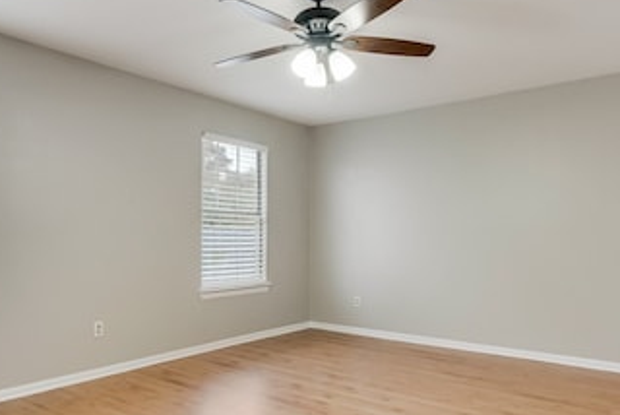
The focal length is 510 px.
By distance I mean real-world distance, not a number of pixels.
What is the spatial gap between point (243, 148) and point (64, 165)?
2.00 metres

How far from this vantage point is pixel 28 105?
3.74m

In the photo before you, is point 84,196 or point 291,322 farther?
point 291,322

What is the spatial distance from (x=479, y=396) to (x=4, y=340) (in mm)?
3384

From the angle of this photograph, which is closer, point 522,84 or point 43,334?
point 43,334

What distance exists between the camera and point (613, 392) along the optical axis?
3.65m

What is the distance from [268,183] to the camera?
5.77 meters

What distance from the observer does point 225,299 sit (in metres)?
5.20

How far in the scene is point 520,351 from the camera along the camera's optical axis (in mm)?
4686

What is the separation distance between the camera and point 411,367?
4.37 m

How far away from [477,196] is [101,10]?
12.0 feet

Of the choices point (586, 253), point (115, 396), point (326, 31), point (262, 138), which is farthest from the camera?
point (262, 138)

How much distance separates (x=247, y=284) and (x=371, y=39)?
3358 mm

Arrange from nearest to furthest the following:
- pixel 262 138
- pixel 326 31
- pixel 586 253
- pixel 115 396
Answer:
1. pixel 326 31
2. pixel 115 396
3. pixel 586 253
4. pixel 262 138

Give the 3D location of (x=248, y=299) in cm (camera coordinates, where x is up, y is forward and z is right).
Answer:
(-101, 547, -66)

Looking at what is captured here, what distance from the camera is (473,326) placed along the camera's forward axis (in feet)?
16.3

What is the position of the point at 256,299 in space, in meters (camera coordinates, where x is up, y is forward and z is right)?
(-1.03, 5.56, -0.58)

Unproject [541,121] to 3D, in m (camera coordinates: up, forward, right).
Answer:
(0.79, 4.70, 2.15)

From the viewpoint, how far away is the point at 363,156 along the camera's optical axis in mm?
5897

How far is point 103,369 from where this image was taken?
408 centimetres

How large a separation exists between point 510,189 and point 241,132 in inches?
110

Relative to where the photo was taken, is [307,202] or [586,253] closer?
[586,253]

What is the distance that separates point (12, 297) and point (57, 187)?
869mm
